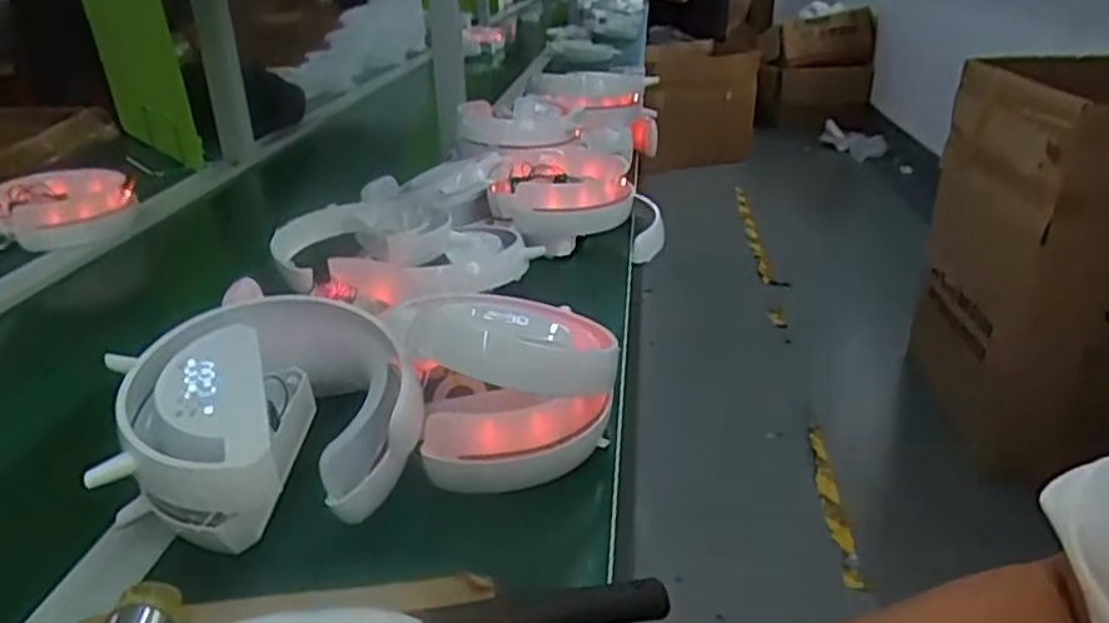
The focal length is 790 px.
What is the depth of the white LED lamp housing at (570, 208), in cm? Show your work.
Endpoints: (488, 199), (634, 199)
Actual span ≈ 16.1 cm
Span in the image = 634 - 488 = 146 px
Distance = focal length * actual span / span in the image = 790 * 16.1 / 146 = 87.1 cm
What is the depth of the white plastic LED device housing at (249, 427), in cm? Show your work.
Endpoints: (114, 415), (424, 415)
Actual span ≈ 18.3 cm
Span in the image = 424 - 114 = 310 px
Distance = focal length * actual span / span in the image = 790 * 18.3 / 310 = 46.6 cm
